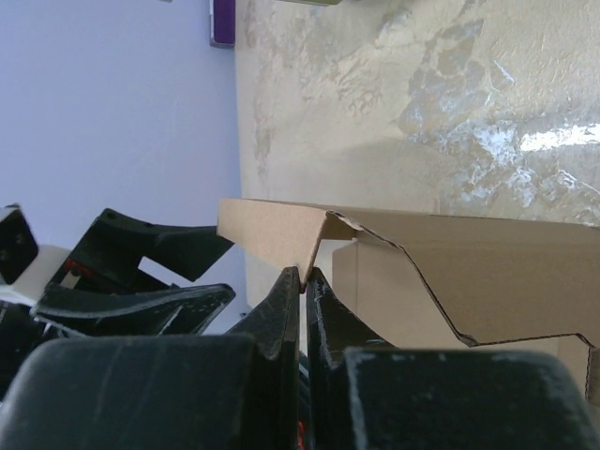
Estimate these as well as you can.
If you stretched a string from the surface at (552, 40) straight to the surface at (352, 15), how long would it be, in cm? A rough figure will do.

20 centimeters.

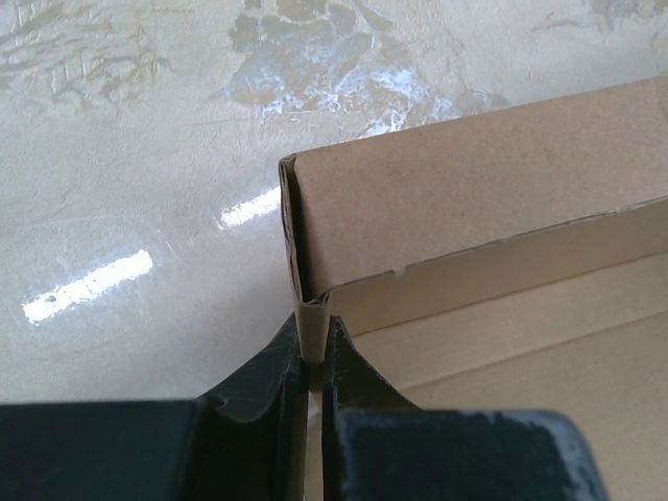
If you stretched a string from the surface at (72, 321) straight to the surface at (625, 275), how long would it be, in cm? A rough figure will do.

27 centimeters.

